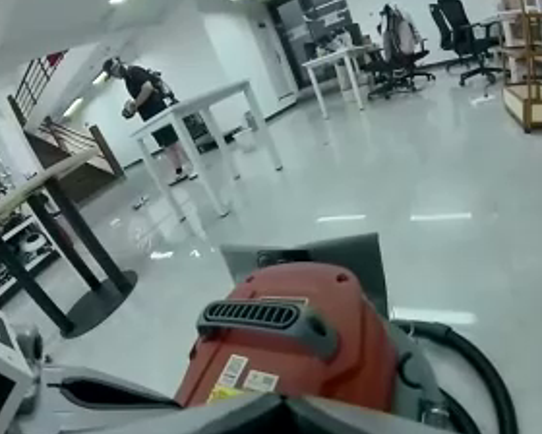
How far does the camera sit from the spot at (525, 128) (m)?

1.33 m

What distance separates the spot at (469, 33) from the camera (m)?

2.61 m

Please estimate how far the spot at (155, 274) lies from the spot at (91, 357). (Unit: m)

0.59 m

